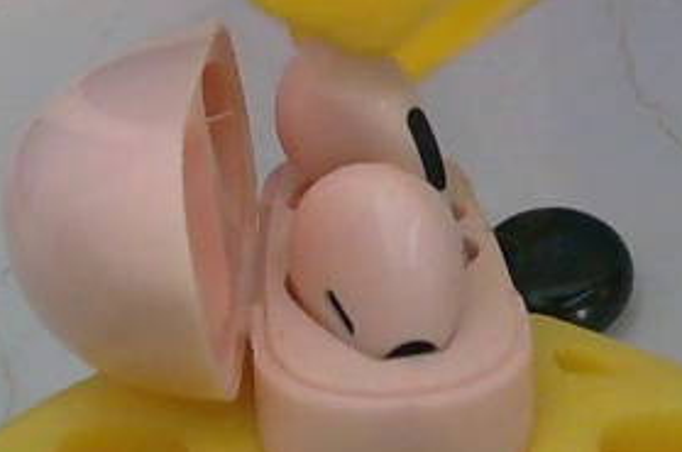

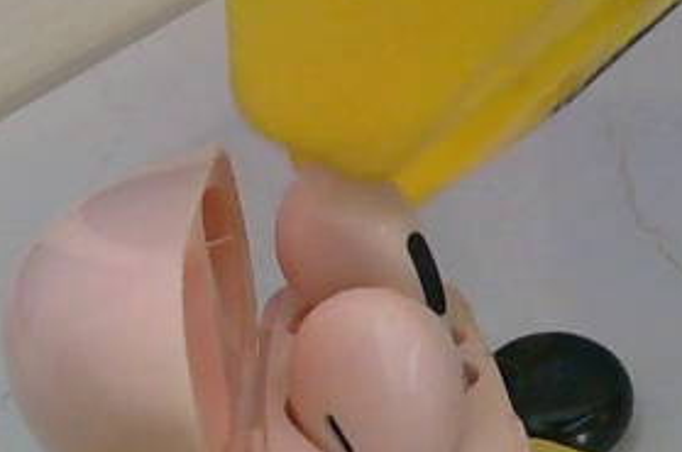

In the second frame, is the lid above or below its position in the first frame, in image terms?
below
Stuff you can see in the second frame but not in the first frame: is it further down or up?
up
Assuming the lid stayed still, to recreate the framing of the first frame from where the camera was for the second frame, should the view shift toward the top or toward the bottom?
toward the bottom
